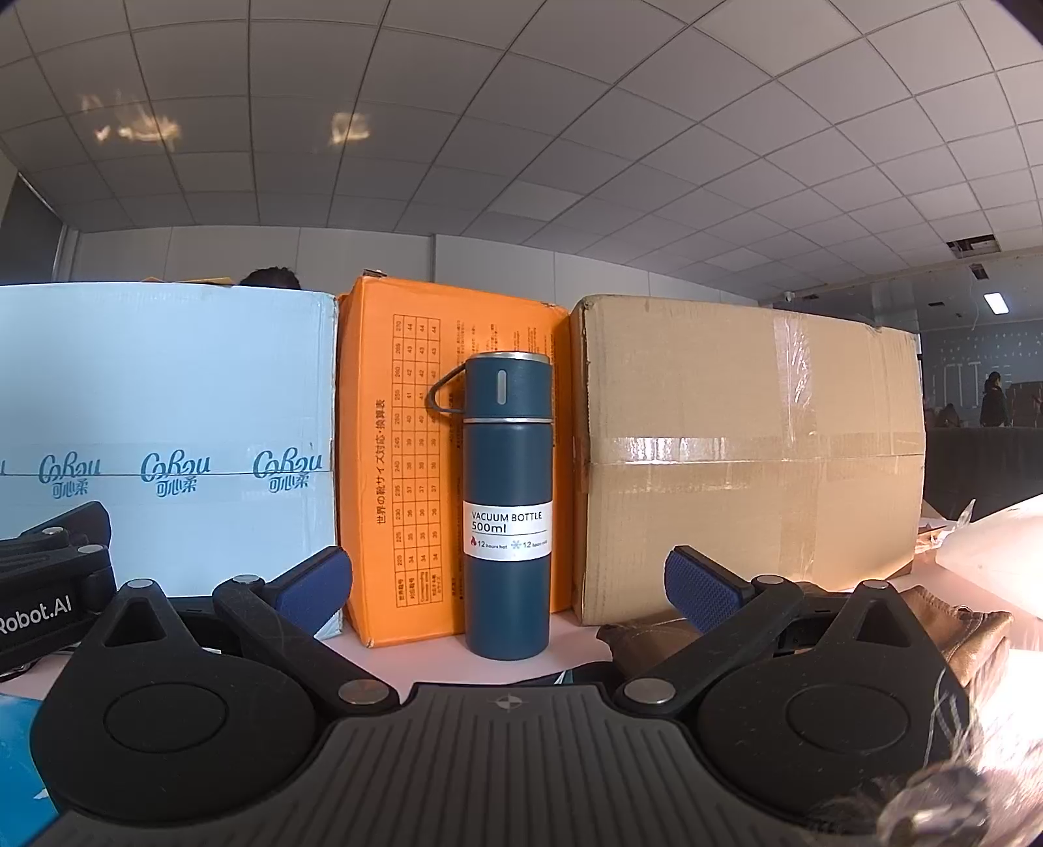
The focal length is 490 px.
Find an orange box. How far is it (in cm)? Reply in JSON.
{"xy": [405, 457], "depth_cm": 36.7}
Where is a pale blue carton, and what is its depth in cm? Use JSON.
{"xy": [163, 444], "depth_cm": 28.6}
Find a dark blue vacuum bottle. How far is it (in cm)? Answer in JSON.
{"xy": [509, 509], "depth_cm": 33.7}
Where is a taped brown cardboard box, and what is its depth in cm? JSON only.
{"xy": [750, 457], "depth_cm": 39.4}
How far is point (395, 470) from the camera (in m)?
0.363
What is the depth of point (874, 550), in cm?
40.5
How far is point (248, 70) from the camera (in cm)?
165.7
